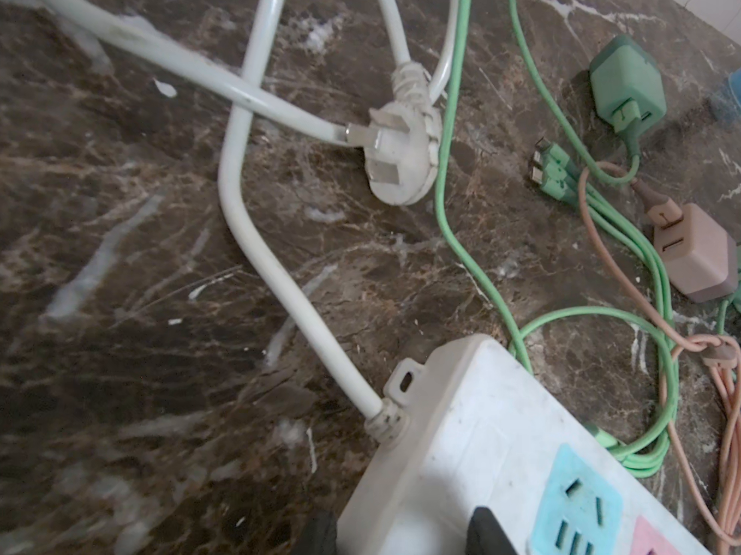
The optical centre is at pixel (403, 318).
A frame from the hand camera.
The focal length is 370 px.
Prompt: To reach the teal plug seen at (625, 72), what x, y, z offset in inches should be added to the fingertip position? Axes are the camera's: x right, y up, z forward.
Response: (5.5, 7.7, 5.2)

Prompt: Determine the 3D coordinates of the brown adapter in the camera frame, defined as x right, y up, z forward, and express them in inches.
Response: (6.8, 1.6, 8.4)

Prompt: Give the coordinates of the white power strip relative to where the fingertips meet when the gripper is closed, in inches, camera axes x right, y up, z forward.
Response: (1.1, 0.7, 0.5)

